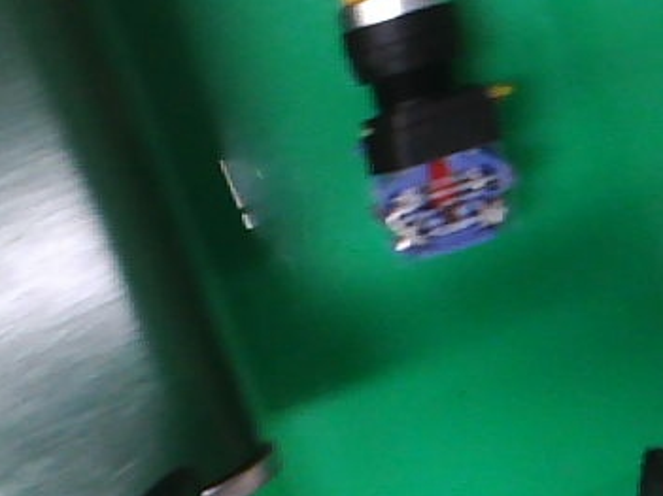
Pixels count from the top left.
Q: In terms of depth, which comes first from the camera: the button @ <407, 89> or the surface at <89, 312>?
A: the surface at <89, 312>
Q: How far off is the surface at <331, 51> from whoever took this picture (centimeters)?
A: about 25.6 centimeters
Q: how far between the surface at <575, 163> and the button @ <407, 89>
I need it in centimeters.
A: about 5.8 centimeters
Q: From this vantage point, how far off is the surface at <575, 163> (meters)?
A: about 0.256 meters
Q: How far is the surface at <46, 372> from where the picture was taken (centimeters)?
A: about 19.4 centimeters
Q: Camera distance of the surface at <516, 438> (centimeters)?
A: about 26.2 centimeters
